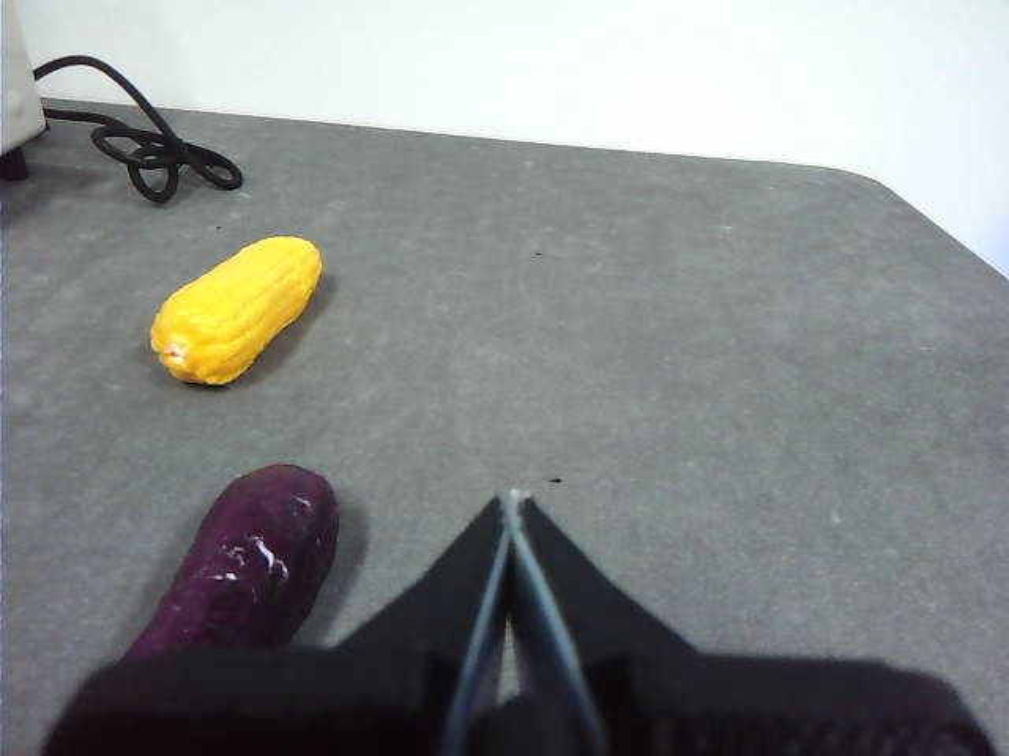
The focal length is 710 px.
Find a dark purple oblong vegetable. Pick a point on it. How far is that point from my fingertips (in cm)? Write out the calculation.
Where the fingertips would meet: pixel (516, 512), depth ≈ 13.4 cm
Dark purple oblong vegetable: pixel (257, 563), depth ≈ 21.2 cm
Ahead = object depth - fingertip depth = 21.2 - 13.4 = 7.8 cm
Right of the fingertips ≈ -7.7 cm
Down from the fingertips ≈ 3.0 cm
Straight-line distance = √(ahead² + right² + down²) = √(7.8² + (-7.7)² + 3.0²) = 11.4 cm
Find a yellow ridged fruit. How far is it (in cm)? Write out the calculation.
Location: (212, 329)
Edge pixels: (207, 274), (272, 338)
Size in the image = √((272 - 207)² + (338 - 274)²) = 91 px
True size ≈ 4.3 cm
Distance from the camera = focal length · true size / size in the image = 710 · 4.3 / 91 = 33.5 cm
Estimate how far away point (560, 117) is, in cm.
73.0
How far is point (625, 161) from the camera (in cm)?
72.7
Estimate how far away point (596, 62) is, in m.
0.698
